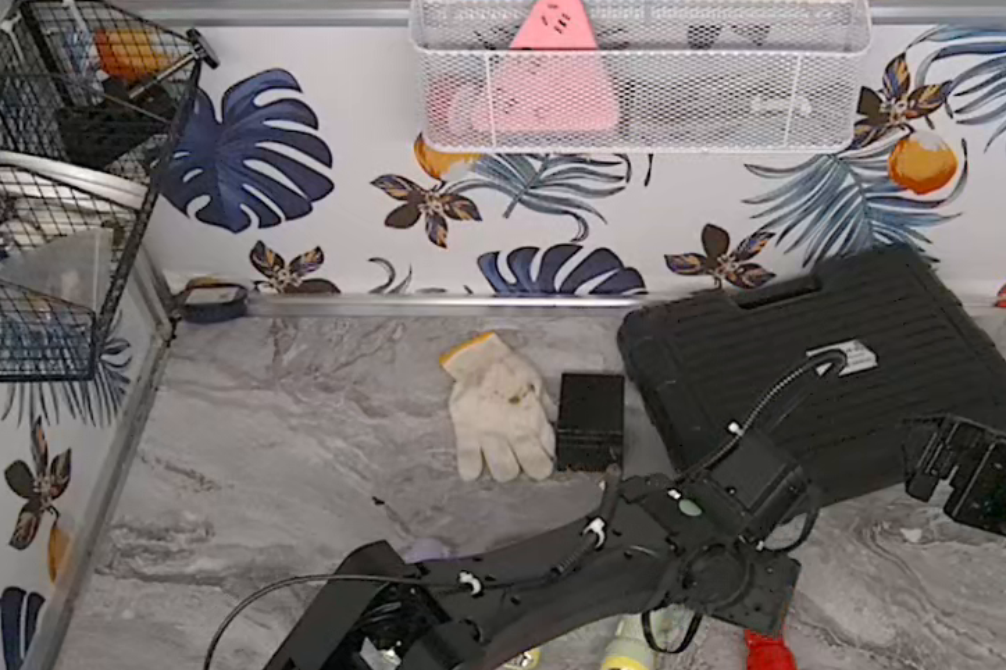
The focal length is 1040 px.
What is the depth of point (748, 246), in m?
1.23
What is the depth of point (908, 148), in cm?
111.2
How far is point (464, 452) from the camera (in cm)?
110.0
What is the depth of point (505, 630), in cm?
54.7
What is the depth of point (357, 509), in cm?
107.0
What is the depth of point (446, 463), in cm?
109.4
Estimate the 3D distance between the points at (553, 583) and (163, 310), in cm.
85.4
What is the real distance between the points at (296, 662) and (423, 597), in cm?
7.4
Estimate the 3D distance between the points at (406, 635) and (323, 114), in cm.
69.8
